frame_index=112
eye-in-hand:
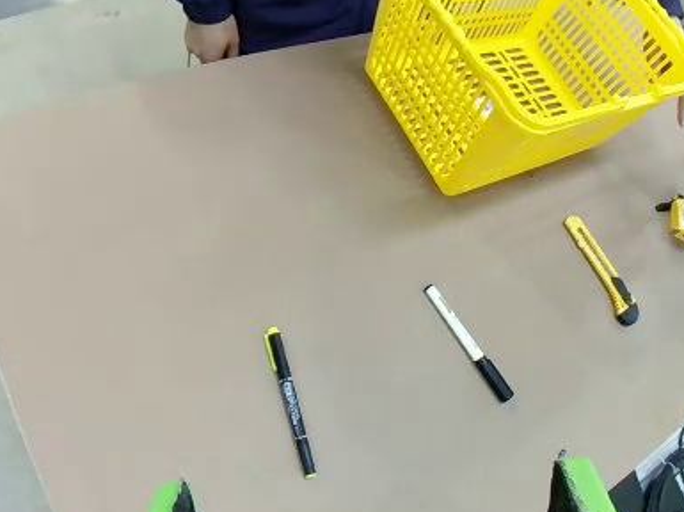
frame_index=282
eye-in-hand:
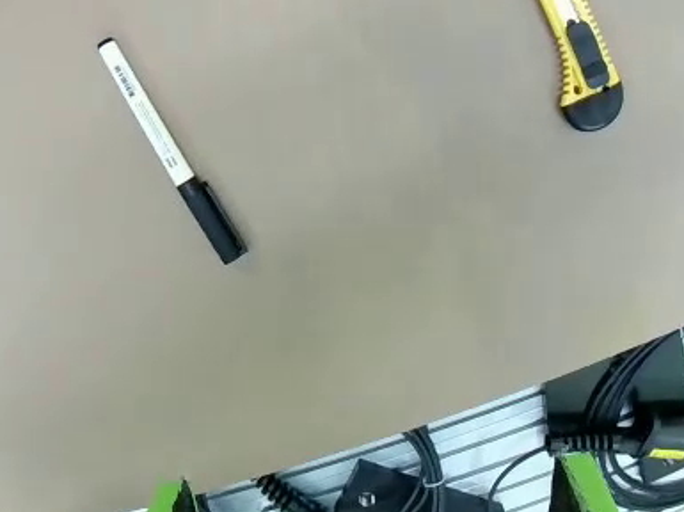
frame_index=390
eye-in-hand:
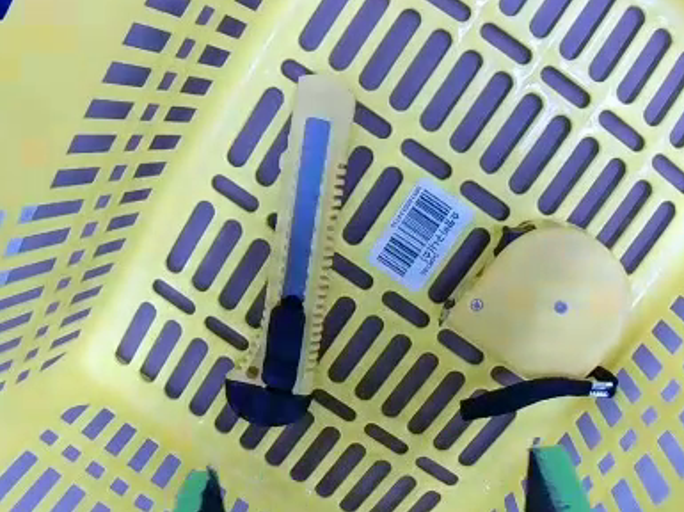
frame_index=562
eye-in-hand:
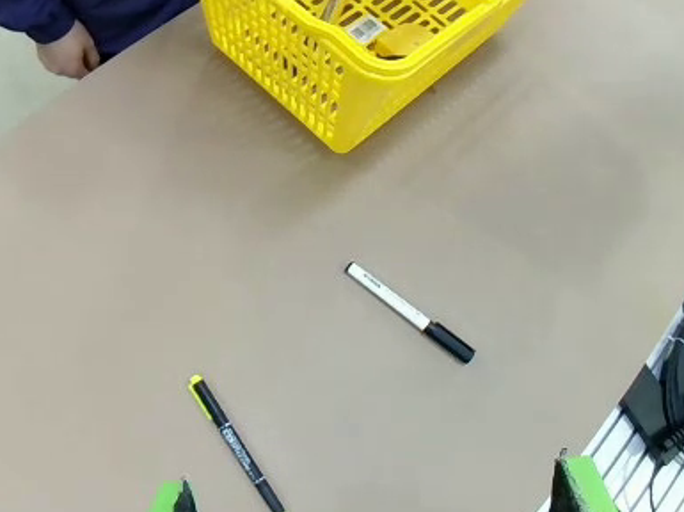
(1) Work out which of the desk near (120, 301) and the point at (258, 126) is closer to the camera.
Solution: The desk near (120, 301).
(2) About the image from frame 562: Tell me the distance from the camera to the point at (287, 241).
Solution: 0.572 metres.
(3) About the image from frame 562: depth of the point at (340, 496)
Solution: 0.501 metres.
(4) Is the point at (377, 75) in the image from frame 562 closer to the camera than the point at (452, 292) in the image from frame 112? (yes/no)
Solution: Yes.
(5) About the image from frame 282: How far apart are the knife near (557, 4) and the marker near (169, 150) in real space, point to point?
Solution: 0.217 metres.
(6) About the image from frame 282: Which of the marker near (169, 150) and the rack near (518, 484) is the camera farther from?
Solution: The rack.
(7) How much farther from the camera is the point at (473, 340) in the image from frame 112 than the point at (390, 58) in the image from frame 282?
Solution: 0.296 metres.
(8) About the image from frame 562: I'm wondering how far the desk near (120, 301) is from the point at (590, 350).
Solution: 0.439 metres.
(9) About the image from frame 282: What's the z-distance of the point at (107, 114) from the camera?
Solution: 0.329 metres.
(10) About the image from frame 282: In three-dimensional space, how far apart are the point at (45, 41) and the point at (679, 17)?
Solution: 0.352 metres.
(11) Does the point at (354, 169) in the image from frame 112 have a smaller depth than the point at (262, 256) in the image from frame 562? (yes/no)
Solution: No.
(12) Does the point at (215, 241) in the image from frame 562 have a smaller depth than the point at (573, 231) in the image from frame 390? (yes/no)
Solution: No.
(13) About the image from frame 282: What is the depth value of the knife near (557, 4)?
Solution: 0.307 metres.
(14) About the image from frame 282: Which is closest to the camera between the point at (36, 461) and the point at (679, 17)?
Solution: The point at (679, 17).
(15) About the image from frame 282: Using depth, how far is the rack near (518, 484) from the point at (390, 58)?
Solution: 0.425 metres.
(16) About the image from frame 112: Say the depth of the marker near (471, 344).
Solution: 0.616 metres.
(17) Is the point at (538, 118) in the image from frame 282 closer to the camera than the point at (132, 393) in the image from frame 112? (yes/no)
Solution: Yes.
